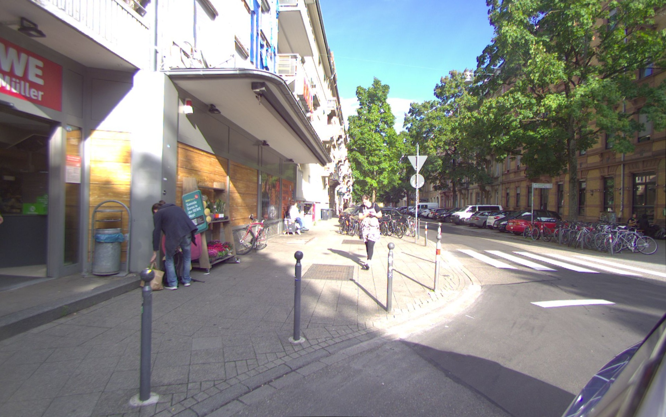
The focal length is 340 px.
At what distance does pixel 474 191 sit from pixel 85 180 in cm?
5190

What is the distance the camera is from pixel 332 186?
41.4m

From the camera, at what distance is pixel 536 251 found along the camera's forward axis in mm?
12413

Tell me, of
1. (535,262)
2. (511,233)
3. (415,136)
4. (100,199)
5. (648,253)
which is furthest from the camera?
(415,136)

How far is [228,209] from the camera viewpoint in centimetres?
812

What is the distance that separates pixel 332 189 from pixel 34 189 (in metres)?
35.6

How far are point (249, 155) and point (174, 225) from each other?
5.75 m

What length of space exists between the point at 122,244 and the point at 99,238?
0.57m

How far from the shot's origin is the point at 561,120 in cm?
1904

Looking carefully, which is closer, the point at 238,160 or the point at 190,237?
the point at 190,237

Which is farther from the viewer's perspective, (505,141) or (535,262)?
(505,141)

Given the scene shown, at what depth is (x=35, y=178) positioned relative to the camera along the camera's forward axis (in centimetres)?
637

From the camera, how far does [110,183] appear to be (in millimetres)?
5862

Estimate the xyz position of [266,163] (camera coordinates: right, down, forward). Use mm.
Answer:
(-2298, -1458, 12701)

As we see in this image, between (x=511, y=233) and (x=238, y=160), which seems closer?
(x=238, y=160)

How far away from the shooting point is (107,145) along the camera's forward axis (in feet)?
19.1

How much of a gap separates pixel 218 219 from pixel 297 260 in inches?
83.1

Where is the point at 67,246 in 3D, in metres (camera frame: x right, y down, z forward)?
(-4.51, 0.69, 5.94)

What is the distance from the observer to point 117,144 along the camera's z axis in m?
5.88

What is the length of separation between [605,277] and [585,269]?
1.29 meters

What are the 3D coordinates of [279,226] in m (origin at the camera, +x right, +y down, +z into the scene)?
(-2.14, 0.91, 14.94)

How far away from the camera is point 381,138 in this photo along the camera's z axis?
28.6 meters

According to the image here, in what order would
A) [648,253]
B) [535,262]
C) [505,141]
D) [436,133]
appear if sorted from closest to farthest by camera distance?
[535,262], [648,253], [505,141], [436,133]
